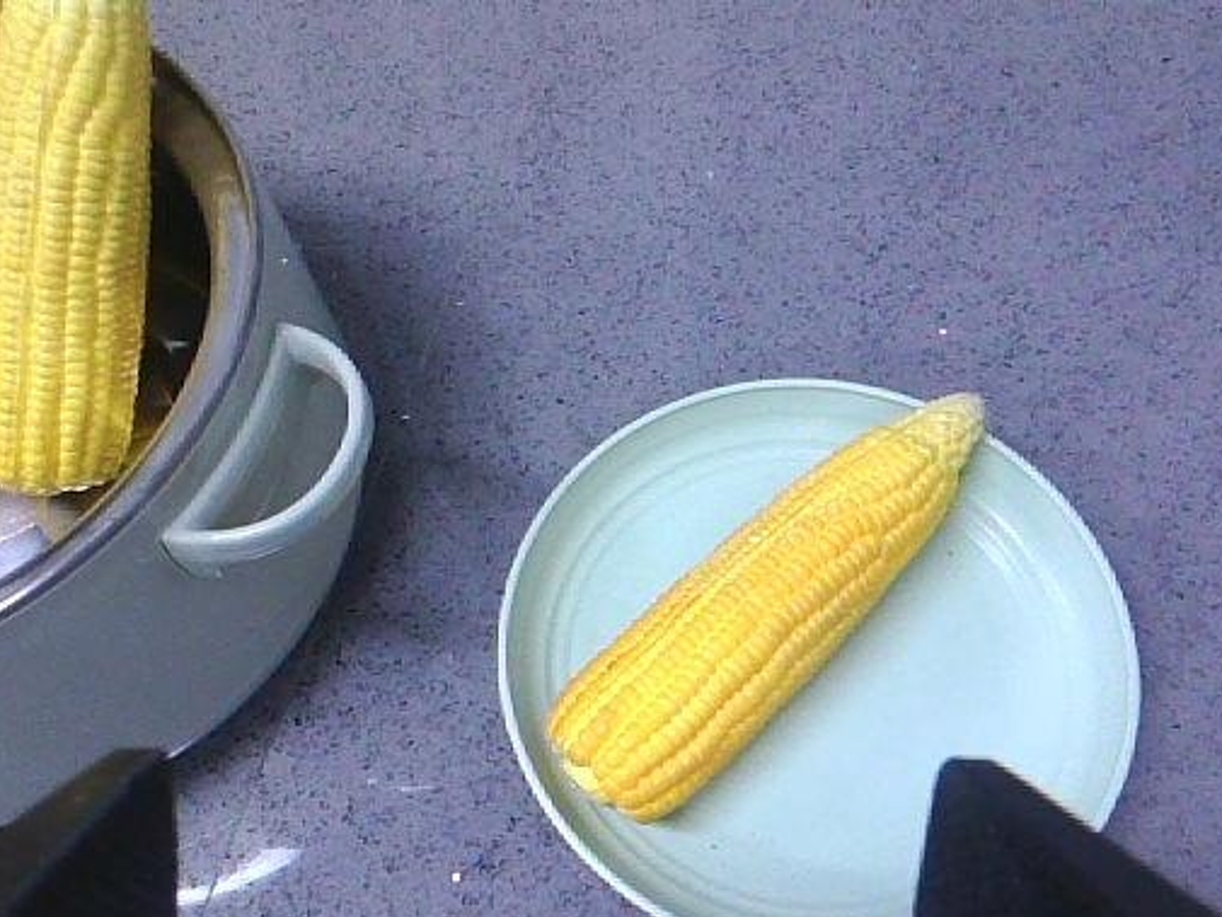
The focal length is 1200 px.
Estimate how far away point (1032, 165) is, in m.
0.496
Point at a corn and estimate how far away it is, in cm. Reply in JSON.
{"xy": [669, 702], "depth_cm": 35.2}
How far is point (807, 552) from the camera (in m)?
0.364
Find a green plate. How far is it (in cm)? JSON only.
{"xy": [998, 652], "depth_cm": 38.9}
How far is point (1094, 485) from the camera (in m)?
0.427
